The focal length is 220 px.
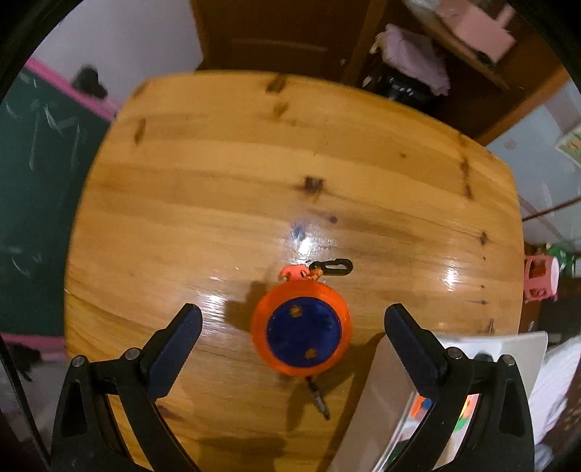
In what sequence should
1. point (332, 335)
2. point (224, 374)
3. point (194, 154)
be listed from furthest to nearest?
point (194, 154)
point (224, 374)
point (332, 335)

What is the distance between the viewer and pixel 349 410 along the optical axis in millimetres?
166

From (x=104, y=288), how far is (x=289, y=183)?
219 millimetres

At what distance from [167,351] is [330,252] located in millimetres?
148

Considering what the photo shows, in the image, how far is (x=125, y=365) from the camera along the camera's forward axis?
0.179 feet

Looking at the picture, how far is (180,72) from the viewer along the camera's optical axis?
78.7 centimetres

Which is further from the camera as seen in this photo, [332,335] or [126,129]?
[126,129]

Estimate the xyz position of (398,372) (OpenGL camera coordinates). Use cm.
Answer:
(7.5, -9.1, -12.4)

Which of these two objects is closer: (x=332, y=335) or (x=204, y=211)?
(x=332, y=335)

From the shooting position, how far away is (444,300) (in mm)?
189

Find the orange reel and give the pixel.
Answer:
(301,328)

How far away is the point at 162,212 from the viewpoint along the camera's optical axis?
18.5cm

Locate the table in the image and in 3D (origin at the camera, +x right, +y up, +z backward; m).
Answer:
[218, 188], at (-0.066, 0.049, -0.192)

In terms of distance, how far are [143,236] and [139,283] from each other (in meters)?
0.045

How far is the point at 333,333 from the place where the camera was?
14.5 cm

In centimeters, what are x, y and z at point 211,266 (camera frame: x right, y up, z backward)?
(-6.8, -2.0, -18.1)

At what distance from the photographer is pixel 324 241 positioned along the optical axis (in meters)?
0.190

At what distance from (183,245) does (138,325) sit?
0.093 m

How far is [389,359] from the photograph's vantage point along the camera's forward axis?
14.6 centimetres
